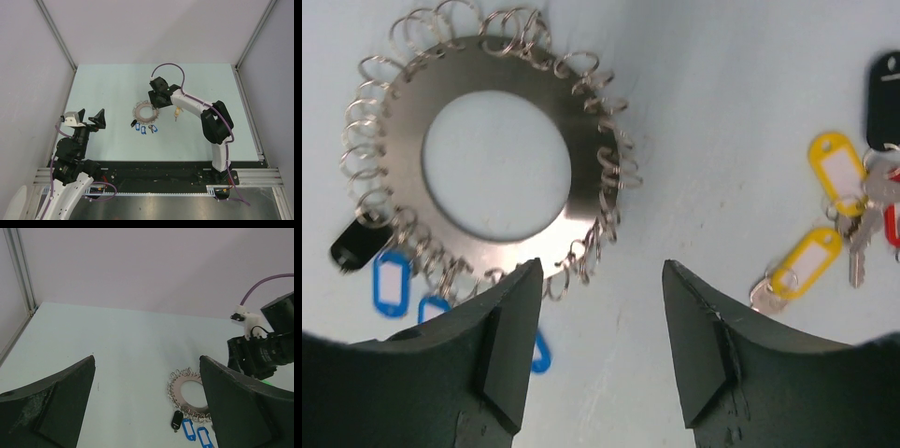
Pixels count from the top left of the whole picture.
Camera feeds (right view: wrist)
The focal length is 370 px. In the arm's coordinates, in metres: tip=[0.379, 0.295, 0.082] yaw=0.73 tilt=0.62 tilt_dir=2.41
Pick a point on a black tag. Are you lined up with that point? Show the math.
Black tag: pixel (886, 89)
Where the gripper would land, going straight down: (612, 224)
Offset right in the image ~ 0.137 m
Offset up in the image ~ 0.073 m
Image right, in the arm's axes = (cos(yaw), sin(yaw)) = (cos(0.73), sin(0.73)) = (0.745, 0.667)
Image up, in the arm's axes = (-sin(yaw), cos(yaw)) = (-0.667, 0.745)
Move = offset right * image right + offset up * image up = 0.137 * (0.745, 0.667) + 0.073 * (-0.667, 0.745) = (0.053, 0.146) m
Goal = tip + move = (0.379, 0.295) + (0.053, 0.146) = (0.432, 0.441) m
Length of the move = sqrt(0.053**2 + 0.146**2) = 0.155 m
Lined up (within 0.02 m)? 0.155 >= 0.02, so no
